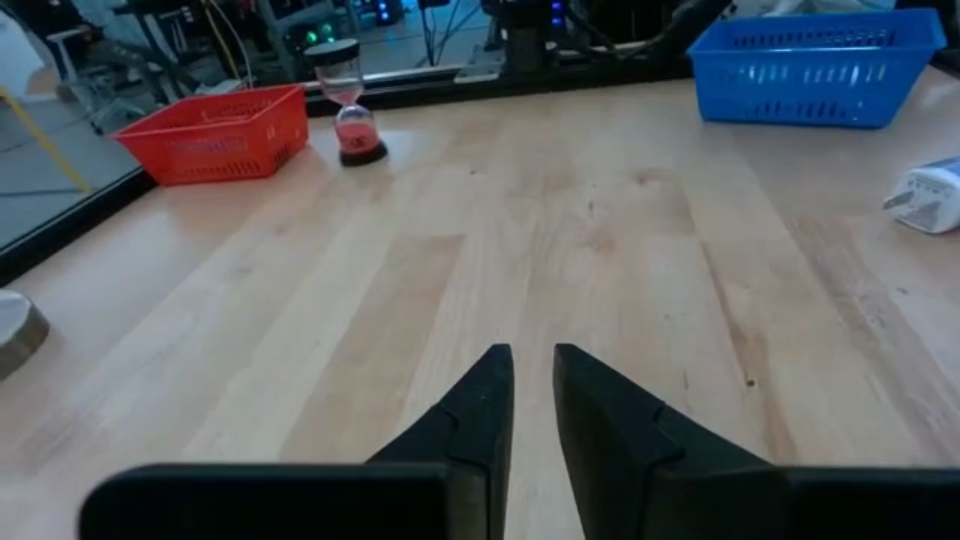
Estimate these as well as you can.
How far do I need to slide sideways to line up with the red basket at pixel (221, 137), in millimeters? 246 millimeters left
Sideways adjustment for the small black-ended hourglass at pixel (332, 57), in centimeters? 13.5 centimeters left
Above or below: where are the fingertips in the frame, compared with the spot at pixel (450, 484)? above
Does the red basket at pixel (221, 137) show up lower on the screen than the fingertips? no
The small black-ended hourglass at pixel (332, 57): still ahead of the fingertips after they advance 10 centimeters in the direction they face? yes
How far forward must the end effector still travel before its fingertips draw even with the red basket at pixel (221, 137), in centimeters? 35.0 centimeters
